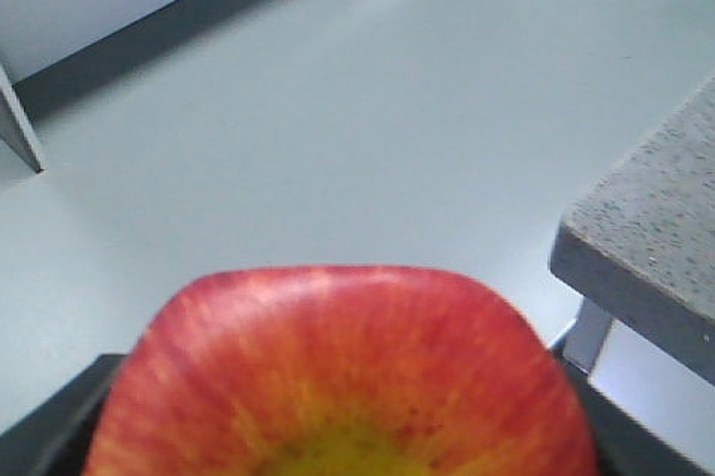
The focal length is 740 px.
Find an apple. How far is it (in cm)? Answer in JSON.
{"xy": [325, 436], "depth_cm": 8.3}
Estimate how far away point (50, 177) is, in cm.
155.1
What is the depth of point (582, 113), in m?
1.594
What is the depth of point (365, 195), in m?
1.478
